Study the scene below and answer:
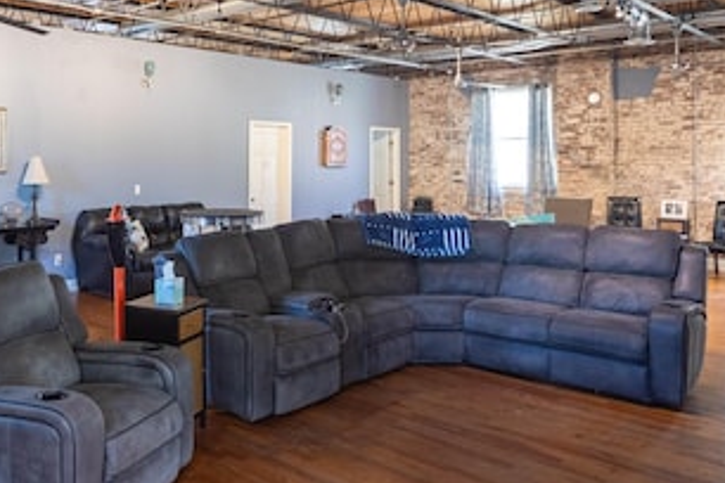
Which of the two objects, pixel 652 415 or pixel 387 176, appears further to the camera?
pixel 387 176

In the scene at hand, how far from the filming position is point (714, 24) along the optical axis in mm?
9549

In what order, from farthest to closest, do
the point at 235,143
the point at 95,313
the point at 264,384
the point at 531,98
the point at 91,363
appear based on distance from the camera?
the point at 531,98
the point at 235,143
the point at 95,313
the point at 264,384
the point at 91,363

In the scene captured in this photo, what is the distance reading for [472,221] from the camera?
6.06 metres

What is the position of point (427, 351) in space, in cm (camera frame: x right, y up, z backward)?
(42, -78, -545)

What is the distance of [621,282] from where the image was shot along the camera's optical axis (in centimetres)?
544

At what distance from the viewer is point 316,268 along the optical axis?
17.9ft

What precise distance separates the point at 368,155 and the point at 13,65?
6.93 meters

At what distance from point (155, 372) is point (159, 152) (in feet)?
19.0

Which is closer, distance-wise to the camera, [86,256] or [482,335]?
[482,335]

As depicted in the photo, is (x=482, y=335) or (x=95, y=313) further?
(x=95, y=313)

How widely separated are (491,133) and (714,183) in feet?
10.8

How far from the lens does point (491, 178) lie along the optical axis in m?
12.8

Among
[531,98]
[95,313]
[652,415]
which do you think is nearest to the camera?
[652,415]

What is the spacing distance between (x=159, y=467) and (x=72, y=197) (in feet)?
17.1

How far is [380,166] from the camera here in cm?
1332

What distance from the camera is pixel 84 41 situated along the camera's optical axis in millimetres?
7305

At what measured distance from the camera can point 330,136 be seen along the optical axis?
1129cm

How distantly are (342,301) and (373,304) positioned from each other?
0.22m

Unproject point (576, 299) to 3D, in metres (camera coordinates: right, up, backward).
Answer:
(1.46, -0.38, -5.52)

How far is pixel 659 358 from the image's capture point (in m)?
4.85

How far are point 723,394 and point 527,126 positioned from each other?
25.5 feet

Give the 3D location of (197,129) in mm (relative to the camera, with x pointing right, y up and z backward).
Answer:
(-2178, 1484, -8943)
